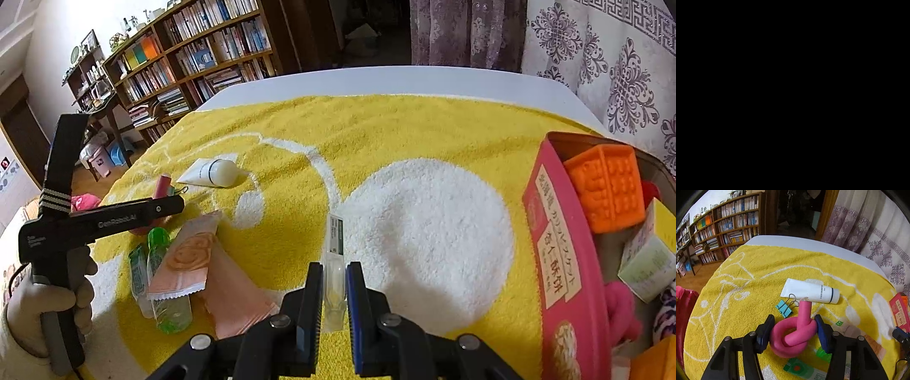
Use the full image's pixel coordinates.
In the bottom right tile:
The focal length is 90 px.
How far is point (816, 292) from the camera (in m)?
0.14
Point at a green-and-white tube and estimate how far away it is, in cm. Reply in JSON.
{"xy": [800, 369], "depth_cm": 8.2}
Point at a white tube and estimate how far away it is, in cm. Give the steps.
Pixel: (812, 292)
Opposite edges: (783, 287), (839, 297)
Span in pixels = √((839 - 783)² + (297 - 287)²) = 57 px
True span ≈ 10.2 cm
Distance from the camera = focal length × true span / span in pixels = 90 × 10.2 / 57 = 16.1 cm
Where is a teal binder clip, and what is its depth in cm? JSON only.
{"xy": [785, 309], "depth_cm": 13.2}
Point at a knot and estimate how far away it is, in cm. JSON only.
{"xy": [793, 334], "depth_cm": 8.8}
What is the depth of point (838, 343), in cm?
6.1
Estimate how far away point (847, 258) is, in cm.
30.7
